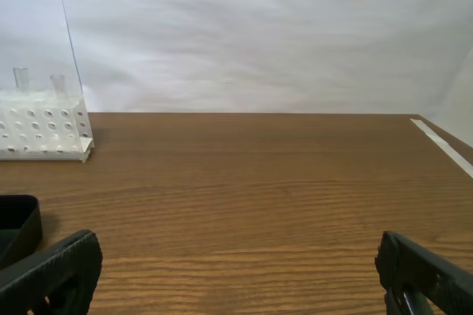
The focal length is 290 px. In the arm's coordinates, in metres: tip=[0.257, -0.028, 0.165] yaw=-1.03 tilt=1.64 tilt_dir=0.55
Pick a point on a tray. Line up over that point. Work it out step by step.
Tray: at (3, 203)
Where the gripper would land: below the image
Gap right in the image ≈ -0.251 m
Gap up in the image ≈ 0.147 m
Image right, in the arm's axes = (cos(yaw), sin(yaw)) = (cos(-1.03), sin(-1.03)) = (0.515, -0.857)
Image up, in the arm's axes = (-sin(yaw), cos(yaw)) = (0.857, 0.515)
Move = gap right × image right + gap up × image up = -0.251 × (0.515, -0.857) + 0.147 × (0.857, 0.515) = (-0.003, 0.291) m
Target = tip + move = (0.257, -0.028) + (-0.003, 0.291) = (0.254, 0.263) m
Distance to move = √((-0.003)² + 0.291²) = 0.291 m
Lined up already (within 0.02 m)? 0.291 ≥ 0.02, so no
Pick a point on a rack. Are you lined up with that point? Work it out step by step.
Rack: at (23, 129)
Where the gripper would land: below the image
Gap right in the image ≈ -0.318 m
Gap up in the image ≈ 0.276 m
Image right, in the arm's axes = (cos(yaw), sin(yaw)) = (cos(-1.03), sin(-1.03)) = (0.515, -0.857)
Image up, in the arm's axes = (-sin(yaw), cos(yaw)) = (0.857, 0.515)
Move = gap right × image right + gap up × image up = -0.318 × (0.515, -0.857) + 0.276 × (0.857, 0.515) = (0.073, 0.415) m
Target = tip + move = (0.257, -0.028) + (0.073, 0.415) = (0.330, 0.387) m
Distance to move = √(0.073² + 0.415²) = 0.421 m
Lined up (within 0.02 m)? 0.421 ≥ 0.02, so no
